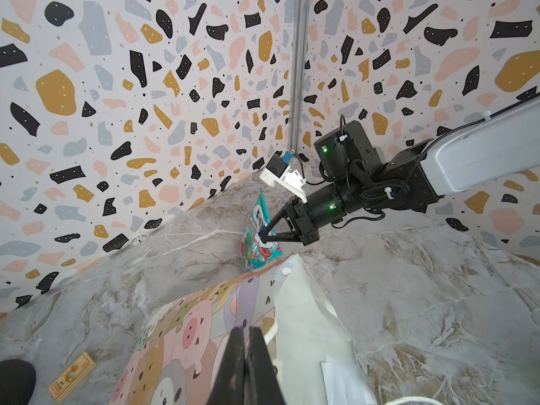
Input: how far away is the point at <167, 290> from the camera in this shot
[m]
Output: 0.449
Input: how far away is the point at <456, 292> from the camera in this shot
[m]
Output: 0.463
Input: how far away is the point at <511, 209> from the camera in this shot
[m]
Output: 0.563
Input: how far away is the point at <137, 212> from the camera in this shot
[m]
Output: 0.552
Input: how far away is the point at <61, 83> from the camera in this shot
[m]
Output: 0.363
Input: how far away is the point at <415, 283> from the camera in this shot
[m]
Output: 0.476
